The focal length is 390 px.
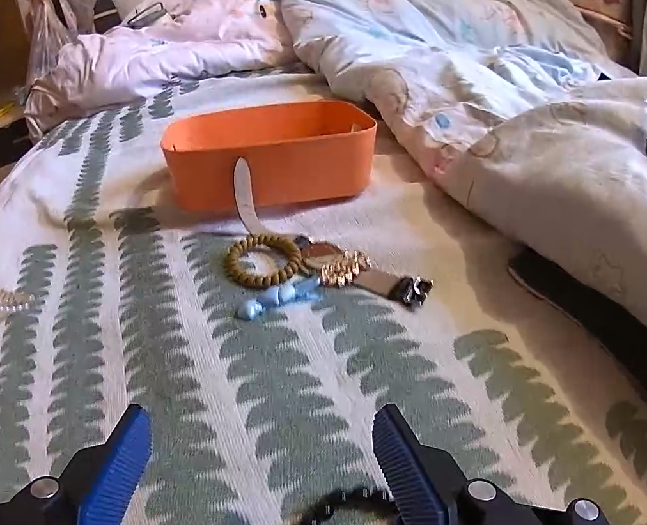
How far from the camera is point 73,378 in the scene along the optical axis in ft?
0.708

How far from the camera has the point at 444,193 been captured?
367 millimetres

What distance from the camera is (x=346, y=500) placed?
154mm

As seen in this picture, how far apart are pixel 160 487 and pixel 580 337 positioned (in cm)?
28.8

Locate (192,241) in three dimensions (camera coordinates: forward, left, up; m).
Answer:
(0.320, 0.109, 0.019)

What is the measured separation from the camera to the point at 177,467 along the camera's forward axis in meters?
0.164

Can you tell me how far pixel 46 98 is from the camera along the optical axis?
0.762 meters

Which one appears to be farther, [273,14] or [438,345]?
[273,14]

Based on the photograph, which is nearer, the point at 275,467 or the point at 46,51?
the point at 275,467

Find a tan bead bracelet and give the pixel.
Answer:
(264,264)

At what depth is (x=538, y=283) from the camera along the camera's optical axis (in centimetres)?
28.7

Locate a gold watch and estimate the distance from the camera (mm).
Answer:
(357, 274), 276 mm

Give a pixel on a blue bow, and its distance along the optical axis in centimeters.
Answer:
(277, 300), 24.4 centimeters

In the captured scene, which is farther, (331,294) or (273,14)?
(273,14)

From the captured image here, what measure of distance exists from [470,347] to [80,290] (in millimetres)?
307

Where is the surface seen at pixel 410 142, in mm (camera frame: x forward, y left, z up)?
(412, -97, 131)

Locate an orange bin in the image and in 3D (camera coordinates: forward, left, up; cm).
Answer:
(270,153), at (31.2, 4.1, 8.9)

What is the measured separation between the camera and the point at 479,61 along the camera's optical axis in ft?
2.378

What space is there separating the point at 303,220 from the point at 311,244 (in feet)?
0.165

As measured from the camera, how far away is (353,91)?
569mm

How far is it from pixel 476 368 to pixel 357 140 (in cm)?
20.8
